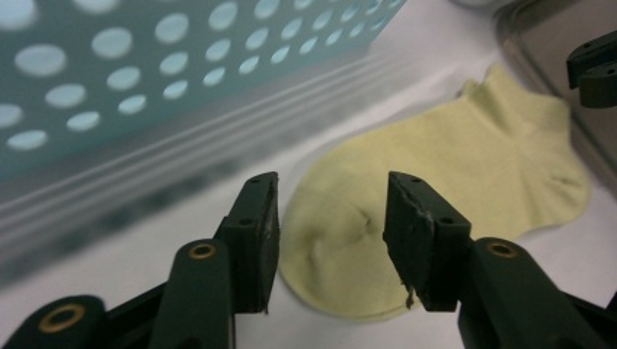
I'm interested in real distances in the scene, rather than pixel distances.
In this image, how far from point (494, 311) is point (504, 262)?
0.01m

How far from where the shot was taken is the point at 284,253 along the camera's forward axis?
0.416 ft

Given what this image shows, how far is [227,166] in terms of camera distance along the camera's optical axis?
0.13 metres

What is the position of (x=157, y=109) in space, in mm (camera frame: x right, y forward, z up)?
(-55, 115, 24)

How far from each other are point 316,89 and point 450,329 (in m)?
0.13

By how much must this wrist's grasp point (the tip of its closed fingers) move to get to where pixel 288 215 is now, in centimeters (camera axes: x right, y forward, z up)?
(-1.8, 1.9, -1.0)

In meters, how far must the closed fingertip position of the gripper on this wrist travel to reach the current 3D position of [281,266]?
0.04

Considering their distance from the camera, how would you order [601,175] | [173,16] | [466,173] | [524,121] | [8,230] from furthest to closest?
1. [601,175]
2. [524,121]
3. [466,173]
4. [8,230]
5. [173,16]

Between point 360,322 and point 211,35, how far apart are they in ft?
0.39

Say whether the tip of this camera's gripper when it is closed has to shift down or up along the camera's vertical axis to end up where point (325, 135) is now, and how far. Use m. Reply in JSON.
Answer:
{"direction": "up", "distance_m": 0.026}

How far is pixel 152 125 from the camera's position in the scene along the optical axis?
0.12 m

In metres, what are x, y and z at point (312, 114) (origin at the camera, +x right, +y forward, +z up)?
(0.002, 0.153, 0.029)

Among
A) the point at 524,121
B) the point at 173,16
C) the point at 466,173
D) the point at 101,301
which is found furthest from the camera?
the point at 524,121

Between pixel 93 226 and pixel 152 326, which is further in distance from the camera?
pixel 93 226

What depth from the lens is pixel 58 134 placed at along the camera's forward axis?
0.10 m

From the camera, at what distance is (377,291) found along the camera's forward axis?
13.4 centimetres

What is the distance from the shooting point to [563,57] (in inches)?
9.64

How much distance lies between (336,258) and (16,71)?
0.370ft

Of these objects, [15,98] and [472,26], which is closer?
[15,98]

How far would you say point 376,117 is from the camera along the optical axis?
167 mm

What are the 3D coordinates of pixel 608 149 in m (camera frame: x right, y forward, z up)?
(0.211, 0.220, 0.018)

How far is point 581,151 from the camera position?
0.21 m

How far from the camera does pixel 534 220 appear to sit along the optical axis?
173 mm

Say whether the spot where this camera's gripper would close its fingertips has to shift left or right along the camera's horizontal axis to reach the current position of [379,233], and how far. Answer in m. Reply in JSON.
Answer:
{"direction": "right", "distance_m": 0.020}

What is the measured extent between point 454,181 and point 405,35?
0.313 ft

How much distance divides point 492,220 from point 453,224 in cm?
11.7

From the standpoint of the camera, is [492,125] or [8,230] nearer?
[8,230]
